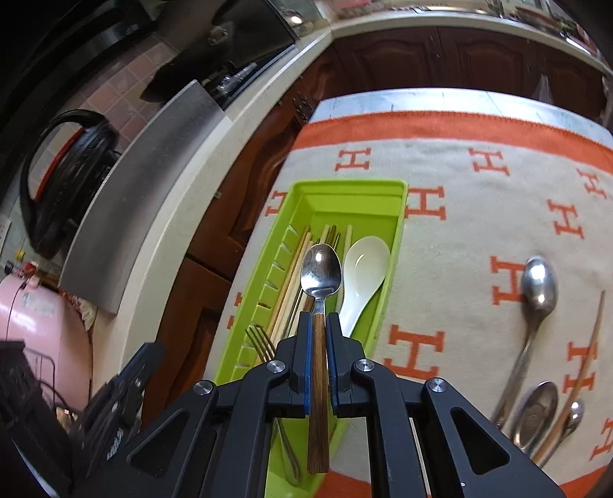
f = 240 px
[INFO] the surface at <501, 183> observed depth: 18.5 cm.
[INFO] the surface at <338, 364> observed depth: 8.0 cm.
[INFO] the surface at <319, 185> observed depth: 22.2 cm.
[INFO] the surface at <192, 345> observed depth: 27.2 cm.
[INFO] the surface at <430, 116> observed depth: 26.4 cm.
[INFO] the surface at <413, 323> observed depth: 17.5 cm.
